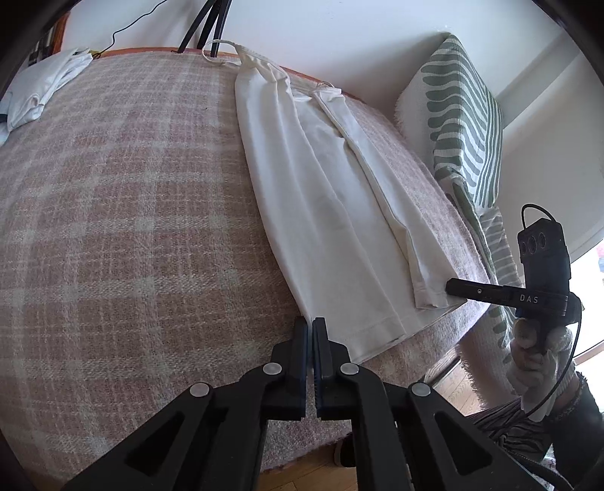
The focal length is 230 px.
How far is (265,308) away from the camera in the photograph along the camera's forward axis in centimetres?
12.9

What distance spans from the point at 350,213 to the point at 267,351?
14.0cm

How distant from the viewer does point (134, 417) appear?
0.068 metres

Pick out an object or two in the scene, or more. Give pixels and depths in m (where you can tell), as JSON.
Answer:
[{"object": "window", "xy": [593, 298]}, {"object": "checked blanket", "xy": [132, 227], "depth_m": 0.109}]

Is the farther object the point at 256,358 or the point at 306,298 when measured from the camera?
the point at 306,298

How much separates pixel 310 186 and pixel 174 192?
0.110m

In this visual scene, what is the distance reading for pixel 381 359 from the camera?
15.1 centimetres

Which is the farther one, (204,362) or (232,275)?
(232,275)

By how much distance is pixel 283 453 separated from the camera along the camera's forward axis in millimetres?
92

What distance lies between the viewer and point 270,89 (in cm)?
24.6

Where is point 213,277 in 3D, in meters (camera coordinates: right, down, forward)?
(-0.050, 0.009, 0.122)

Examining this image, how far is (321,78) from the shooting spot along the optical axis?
1.580 ft

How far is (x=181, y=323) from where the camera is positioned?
10.2 centimetres

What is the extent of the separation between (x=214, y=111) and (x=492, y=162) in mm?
968

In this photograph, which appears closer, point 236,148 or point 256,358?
point 256,358

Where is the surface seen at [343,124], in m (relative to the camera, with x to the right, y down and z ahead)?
(0.057, -0.198, 0.294)

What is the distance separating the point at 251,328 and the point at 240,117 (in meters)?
0.203

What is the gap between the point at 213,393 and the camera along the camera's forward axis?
0.062m
